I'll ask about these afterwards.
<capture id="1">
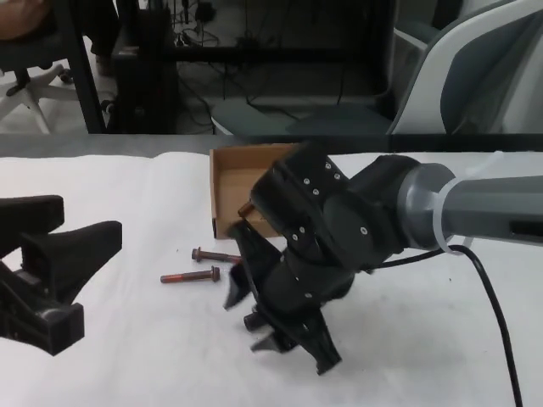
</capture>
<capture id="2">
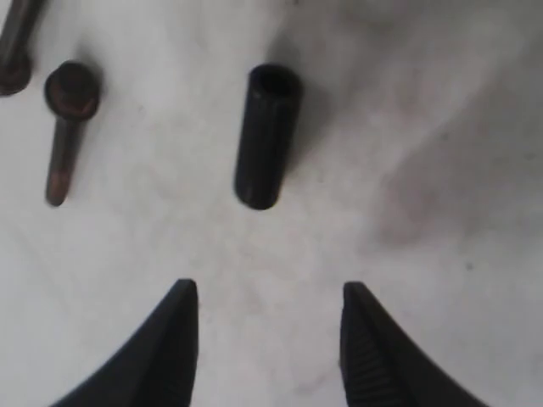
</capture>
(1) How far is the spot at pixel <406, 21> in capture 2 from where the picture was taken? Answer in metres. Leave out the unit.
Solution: 0.096
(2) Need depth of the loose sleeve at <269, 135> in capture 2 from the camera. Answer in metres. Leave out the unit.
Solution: 0.116
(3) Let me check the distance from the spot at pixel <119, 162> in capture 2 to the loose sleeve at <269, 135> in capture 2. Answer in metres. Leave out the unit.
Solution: 0.073
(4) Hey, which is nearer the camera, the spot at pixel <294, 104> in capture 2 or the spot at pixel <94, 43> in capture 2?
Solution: spot at pixel <294, 104> in capture 2
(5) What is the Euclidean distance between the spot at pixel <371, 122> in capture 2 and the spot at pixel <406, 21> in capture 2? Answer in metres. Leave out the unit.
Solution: 0.027
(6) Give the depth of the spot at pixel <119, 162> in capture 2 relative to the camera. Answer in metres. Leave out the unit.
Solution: 0.161
